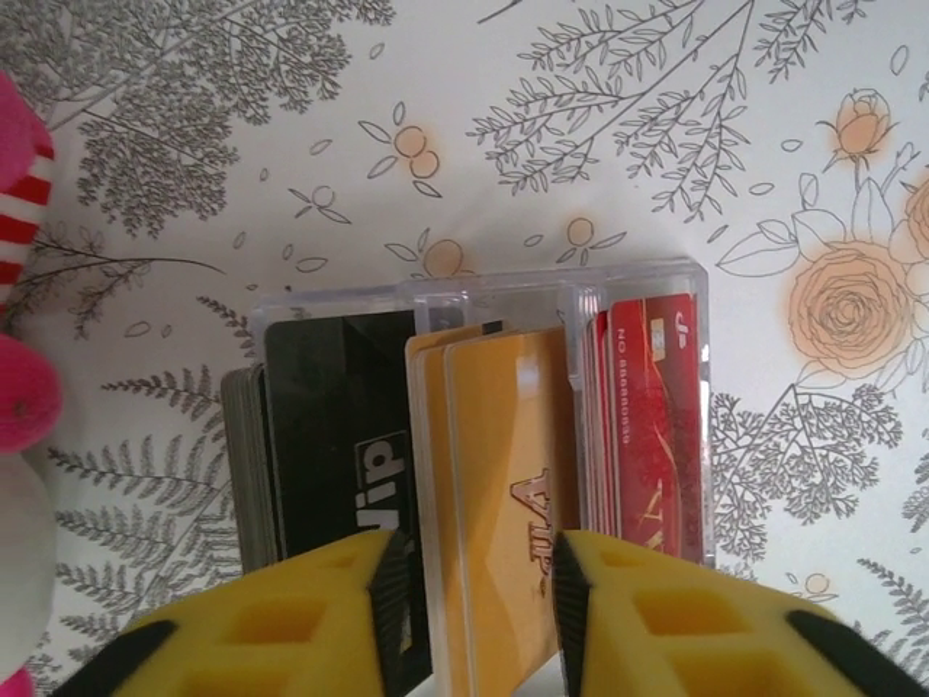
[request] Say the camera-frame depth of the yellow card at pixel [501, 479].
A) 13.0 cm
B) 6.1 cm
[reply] A
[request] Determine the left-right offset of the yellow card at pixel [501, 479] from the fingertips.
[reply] right by 0.5 cm
